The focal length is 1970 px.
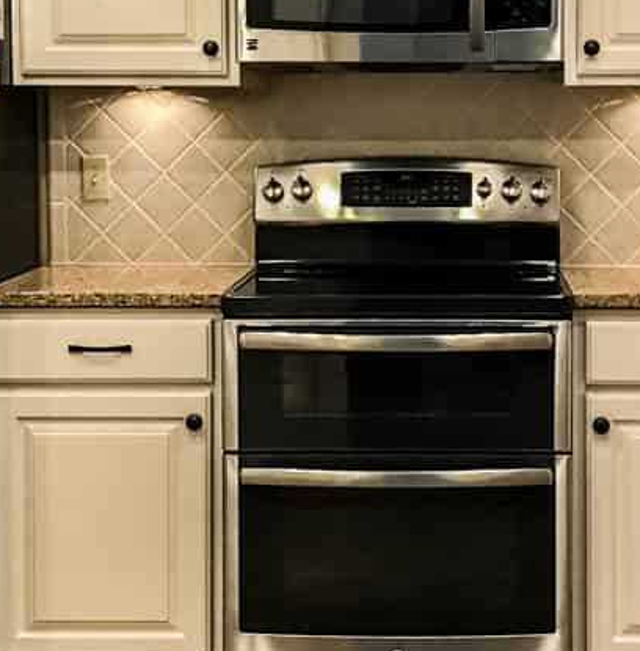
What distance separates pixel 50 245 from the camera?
486 cm

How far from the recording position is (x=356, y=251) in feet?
15.3

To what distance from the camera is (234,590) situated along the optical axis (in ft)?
13.9

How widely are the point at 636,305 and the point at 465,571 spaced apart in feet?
2.21

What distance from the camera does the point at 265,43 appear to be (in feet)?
14.3

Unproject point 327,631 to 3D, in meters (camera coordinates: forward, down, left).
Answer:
(4.21, 0.65, -0.02)

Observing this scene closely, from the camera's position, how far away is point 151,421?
13.9 ft

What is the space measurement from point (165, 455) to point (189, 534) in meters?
0.18

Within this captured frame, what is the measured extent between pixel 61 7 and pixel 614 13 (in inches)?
48.4

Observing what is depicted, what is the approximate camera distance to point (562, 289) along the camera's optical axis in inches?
169

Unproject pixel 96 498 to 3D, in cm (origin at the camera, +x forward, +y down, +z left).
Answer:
(427, 37, 48)

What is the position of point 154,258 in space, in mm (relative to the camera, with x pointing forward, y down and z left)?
(4835, -164, 401)

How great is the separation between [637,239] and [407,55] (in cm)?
80

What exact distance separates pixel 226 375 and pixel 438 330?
461 millimetres

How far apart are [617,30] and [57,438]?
59.7 inches

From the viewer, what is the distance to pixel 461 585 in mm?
4178

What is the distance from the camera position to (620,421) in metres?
4.17

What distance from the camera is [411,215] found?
4635mm
